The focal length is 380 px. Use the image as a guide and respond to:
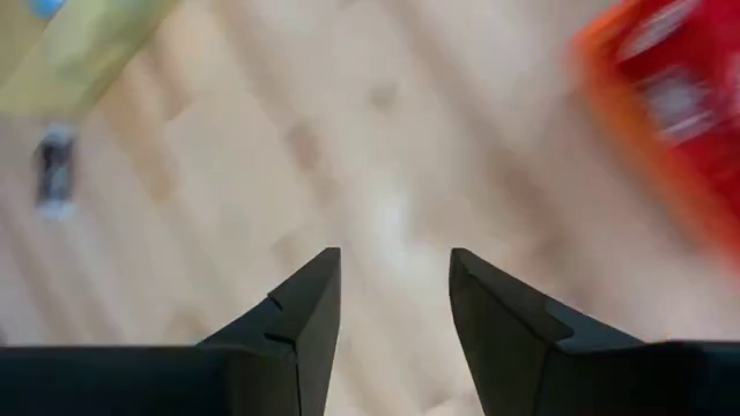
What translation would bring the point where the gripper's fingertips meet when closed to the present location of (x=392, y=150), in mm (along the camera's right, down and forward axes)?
(6, -56, 143)

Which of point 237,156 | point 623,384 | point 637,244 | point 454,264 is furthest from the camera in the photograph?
point 237,156

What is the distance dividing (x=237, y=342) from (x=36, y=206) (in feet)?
1.349

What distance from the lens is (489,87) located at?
0.233 m

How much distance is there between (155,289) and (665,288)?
0.364 metres

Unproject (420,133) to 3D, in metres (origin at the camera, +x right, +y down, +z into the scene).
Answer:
(0.034, -0.048, 0.246)

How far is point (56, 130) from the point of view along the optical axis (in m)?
0.336

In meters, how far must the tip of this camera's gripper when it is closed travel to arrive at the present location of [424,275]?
0.146

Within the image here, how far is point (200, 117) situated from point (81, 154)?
13.0 centimetres

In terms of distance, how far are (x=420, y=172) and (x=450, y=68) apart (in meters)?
0.069

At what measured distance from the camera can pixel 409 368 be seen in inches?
10.10

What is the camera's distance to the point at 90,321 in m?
0.335

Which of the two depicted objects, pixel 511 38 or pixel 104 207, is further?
pixel 104 207

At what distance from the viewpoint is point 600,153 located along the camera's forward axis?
0.218 meters

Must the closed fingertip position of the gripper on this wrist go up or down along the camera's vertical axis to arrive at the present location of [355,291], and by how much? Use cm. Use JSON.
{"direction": "down", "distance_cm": 4.2}

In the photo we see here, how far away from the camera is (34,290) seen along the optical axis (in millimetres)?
353

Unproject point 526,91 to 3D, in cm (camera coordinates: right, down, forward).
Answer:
(9.7, -7.0, 22.7)

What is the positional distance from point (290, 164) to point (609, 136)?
205 millimetres

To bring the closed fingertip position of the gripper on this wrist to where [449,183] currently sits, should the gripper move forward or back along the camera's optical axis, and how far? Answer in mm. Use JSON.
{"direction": "forward", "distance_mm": 134}

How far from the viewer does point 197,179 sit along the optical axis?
296mm

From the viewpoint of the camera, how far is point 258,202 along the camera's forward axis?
0.924 ft

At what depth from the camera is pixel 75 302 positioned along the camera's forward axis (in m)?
0.339

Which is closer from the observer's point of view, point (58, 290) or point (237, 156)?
point (237, 156)

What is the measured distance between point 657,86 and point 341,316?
0.229 metres

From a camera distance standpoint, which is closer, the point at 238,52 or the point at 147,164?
the point at 238,52

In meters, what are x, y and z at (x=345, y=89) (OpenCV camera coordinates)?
(-0.016, -0.080, 0.259)

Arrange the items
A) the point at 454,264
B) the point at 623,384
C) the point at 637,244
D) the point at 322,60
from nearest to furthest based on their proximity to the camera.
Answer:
1. the point at 623,384
2. the point at 454,264
3. the point at 637,244
4. the point at 322,60
